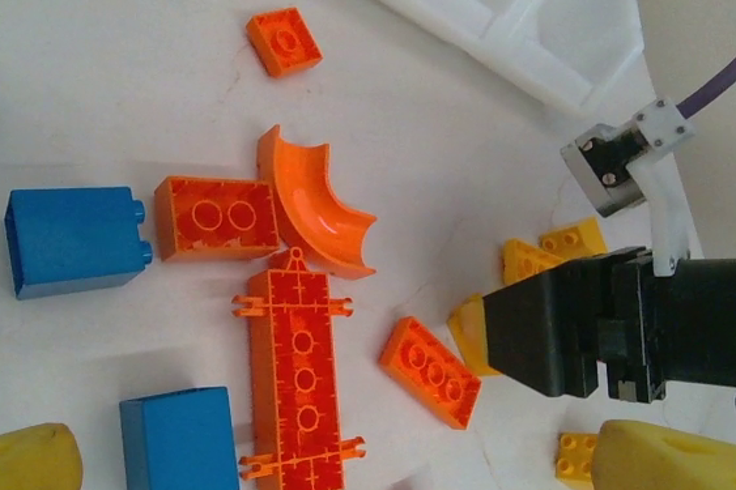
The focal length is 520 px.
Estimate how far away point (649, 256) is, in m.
0.237
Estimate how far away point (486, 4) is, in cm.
33.4
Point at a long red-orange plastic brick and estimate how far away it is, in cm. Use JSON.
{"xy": [301, 455], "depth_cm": 21.1}
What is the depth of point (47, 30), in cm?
21.2
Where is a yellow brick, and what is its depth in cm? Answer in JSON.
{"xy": [574, 242], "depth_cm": 36.5}
